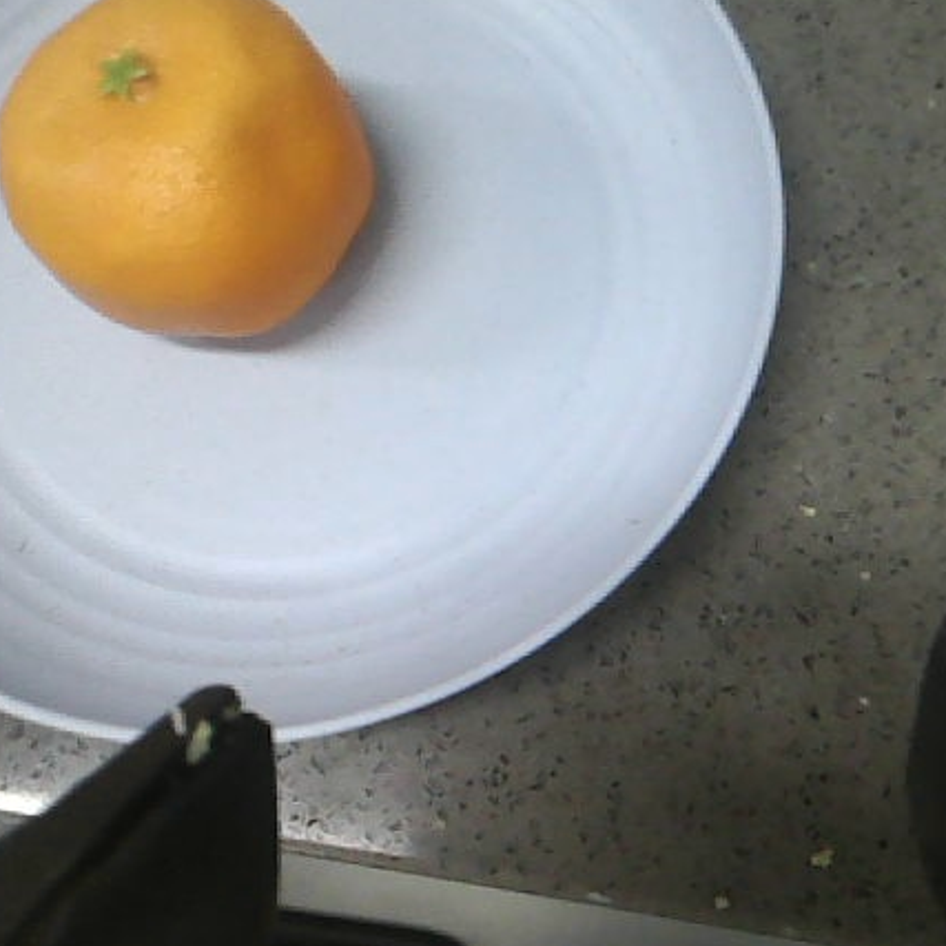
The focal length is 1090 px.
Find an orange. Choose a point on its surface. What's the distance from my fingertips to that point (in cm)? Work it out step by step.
Where the fingertips would meet: pixel (592, 756), depth ≈ 11.7 cm
Orange: pixel (184, 162), depth ≈ 20.8 cm
Forward = object depth - fingertip depth = 20.8 - 11.7 = 9.1 cm
Right of the fingertips ≈ -7.5 cm
Down from the fingertips ≈ -8.8 cm
Distance = √(forward² + right² + down²) = √(9.1² + (-7.5)² + (-8.8)²) = 14.7 cm
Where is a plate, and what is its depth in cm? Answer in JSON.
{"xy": [337, 515], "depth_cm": 24.6}
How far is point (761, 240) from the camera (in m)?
0.24
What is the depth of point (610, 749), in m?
0.23
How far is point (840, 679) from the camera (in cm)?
23.7
